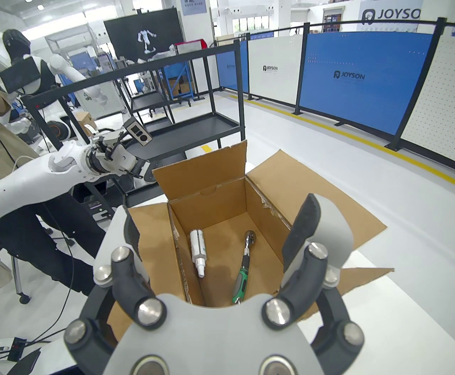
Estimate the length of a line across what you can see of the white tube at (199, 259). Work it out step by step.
Real span ~ 12.4 cm
Opposite edges: (196, 229), (201, 277)
Apparent span = sqrt((201 - 196)**2 + (277 - 229)**2) = 48 px
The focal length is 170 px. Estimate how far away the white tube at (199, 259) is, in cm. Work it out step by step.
Distance from the camera = focal length * real span / apparent span = 170 * 12.4 / 48 = 43.9 cm
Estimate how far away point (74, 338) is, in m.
0.05
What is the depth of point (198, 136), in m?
0.85
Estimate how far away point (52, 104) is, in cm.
111.4
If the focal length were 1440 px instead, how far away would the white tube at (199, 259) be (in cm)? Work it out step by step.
Distance from the camera = focal length * real span / apparent span = 1440 * 12.4 / 48 = 372.0 cm
